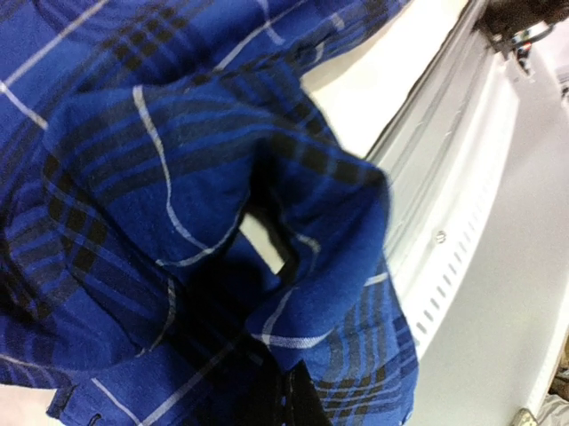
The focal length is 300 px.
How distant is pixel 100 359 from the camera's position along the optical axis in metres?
0.089

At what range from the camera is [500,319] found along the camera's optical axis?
0.796ft

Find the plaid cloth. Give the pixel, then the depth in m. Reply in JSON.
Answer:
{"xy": [204, 222], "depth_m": 0.117}

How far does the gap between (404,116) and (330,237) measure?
0.144m

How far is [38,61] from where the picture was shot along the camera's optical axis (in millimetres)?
107

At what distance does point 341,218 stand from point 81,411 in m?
0.151

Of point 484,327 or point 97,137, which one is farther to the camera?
point 484,327

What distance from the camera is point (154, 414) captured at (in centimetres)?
9.8

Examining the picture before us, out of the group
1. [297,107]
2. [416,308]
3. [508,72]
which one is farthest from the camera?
[508,72]

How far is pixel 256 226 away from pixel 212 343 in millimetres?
62

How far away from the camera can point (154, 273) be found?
4.49 inches

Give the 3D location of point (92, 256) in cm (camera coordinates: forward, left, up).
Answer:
(10.1, 7.4, -1.9)

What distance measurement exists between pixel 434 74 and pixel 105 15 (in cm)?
25.5

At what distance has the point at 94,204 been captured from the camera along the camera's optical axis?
4.14 inches

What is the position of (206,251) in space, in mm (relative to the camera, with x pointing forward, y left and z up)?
(122, 31, -18)

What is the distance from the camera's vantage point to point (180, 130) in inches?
4.19

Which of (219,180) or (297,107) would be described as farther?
(297,107)

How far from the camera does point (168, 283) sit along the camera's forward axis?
0.387 ft
